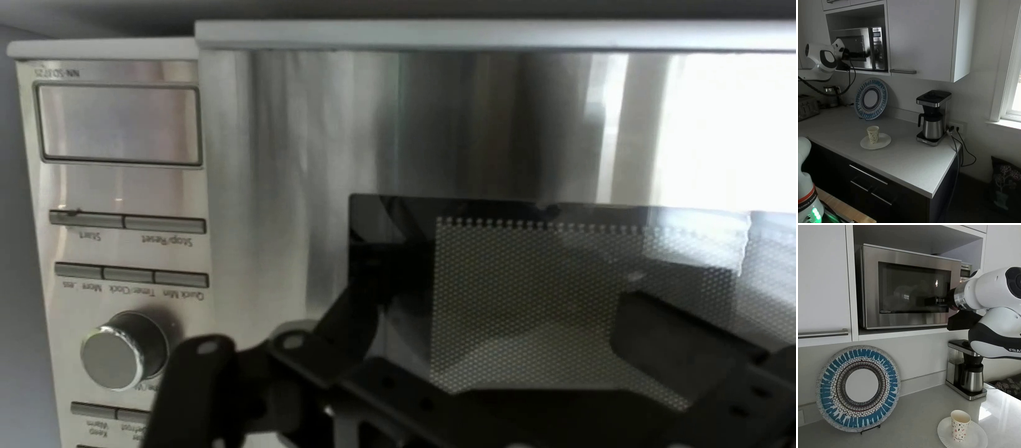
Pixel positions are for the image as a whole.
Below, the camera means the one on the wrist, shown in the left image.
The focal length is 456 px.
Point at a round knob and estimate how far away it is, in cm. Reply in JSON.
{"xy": [111, 359], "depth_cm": 18.2}
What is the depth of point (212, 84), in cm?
15.9
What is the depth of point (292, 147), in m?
0.16
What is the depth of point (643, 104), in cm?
14.5
